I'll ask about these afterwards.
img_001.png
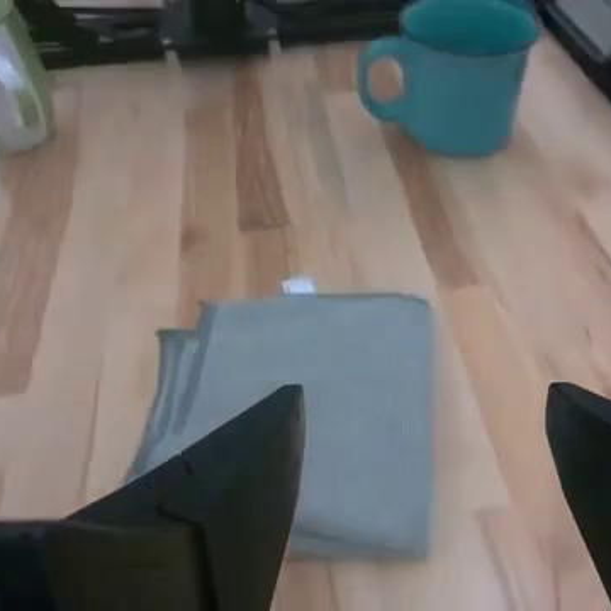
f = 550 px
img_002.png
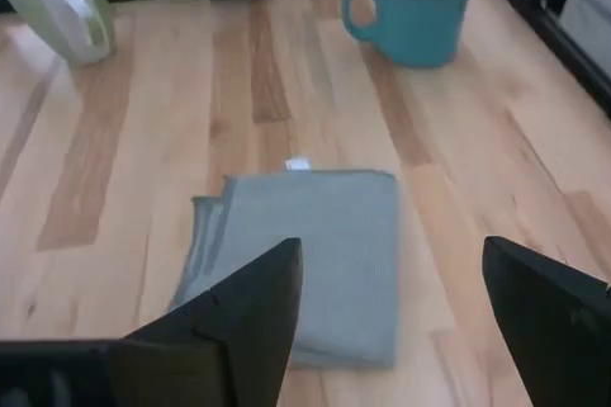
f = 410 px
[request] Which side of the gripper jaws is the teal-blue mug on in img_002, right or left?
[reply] right
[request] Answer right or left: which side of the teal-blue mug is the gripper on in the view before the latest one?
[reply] left
